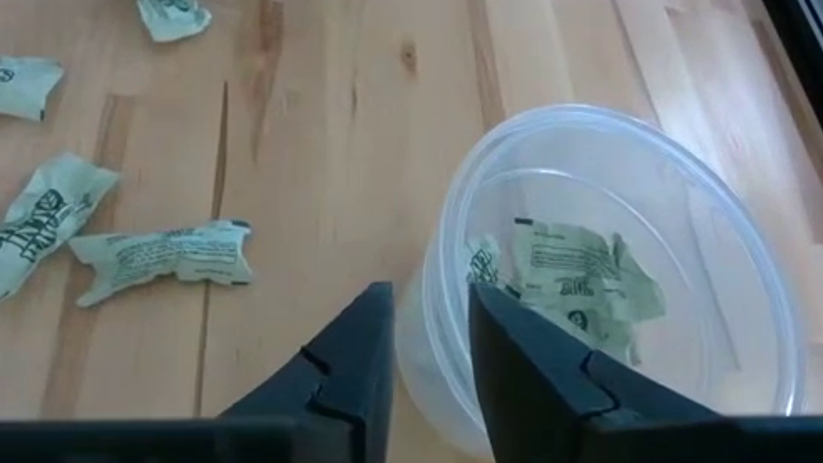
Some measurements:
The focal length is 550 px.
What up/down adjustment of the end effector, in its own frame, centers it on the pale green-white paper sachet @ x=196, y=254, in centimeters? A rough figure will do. down: 2
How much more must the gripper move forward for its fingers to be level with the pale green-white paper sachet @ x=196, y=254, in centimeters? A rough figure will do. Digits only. 7
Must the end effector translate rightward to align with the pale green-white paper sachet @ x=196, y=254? No
